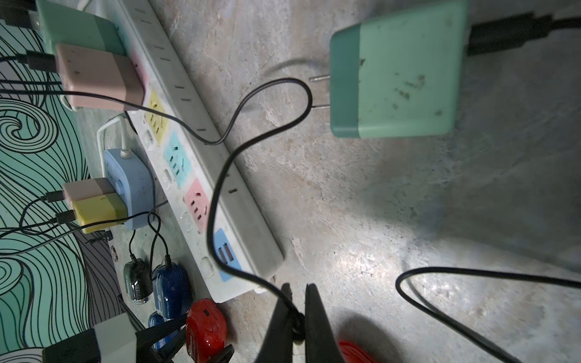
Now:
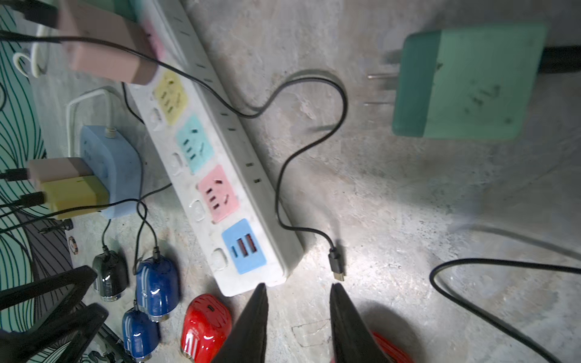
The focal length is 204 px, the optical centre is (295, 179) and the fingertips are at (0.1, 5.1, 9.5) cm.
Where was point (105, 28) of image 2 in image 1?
[95, 66]
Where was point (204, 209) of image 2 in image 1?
[191, 220]
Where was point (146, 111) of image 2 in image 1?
[141, 133]
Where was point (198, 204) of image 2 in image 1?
[186, 215]
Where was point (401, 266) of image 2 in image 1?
[373, 274]
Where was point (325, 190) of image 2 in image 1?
[296, 197]
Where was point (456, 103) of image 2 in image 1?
[384, 99]
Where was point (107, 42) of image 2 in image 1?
[96, 79]
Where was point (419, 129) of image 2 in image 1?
[355, 130]
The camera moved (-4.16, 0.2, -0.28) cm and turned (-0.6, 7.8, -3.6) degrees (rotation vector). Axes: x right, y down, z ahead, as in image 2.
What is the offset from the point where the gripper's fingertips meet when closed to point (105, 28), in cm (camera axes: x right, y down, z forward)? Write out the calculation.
Match in image 1: (95, 66)
Lens distortion: small
With the camera's turn undone = (95, 66) rotated by (0.6, -7.8, 3.6) degrees = (39, 29)
Disparity in x = 39 - 105 = -66 px
Pixels from centre = 39 - 295 = -256 px
Depth = (focal length * move right - pixels from centre * move ahead) / disparity = (204 * (-4.16) - (-256) * (-0.28)) / (-66) = (-848.64 - 71.68) / (-66) = -920.32 / (-66) = 13.9 cm
Right of the camera ≈ -13.0 cm
Down from the camera ≈ -9.6 cm
From the fingertips = (right, down, depth) - fingertips = (-13.0, -9.6, 13.9) - (0.1, 5.1, 9.5) = (-13.1, -14.7, 4.4) cm
Between the fingers? no
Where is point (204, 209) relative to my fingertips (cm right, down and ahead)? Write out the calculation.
Match in image 1: (191, 220)
Lens distortion: small
With the camera's turn undone = (191, 220) rotated by (0.6, -7.8, 3.6) degrees = (151, 213)
Disparity in x = 151 - 204 = -53 px
Pixels from centre = 151 - 295 = -144 px
Depth = (focal length * move right - pixels from centre * move ahead) / disparity = (204 * (-4.16) - (-144) * (-0.28)) / (-53) = (-848.64 - 40.32) / (-53) = -888.96 / (-53) = 16.8 cm
Right of the camera ≈ -7.5 cm
Down from the camera ≈ 2.3 cm
From the fingertips = (right, down, depth) - fingertips = (-7.5, 2.3, 16.8) - (0.1, 5.1, 9.5) = (-7.6, -2.8, 7.3) cm
Between the fingers? no
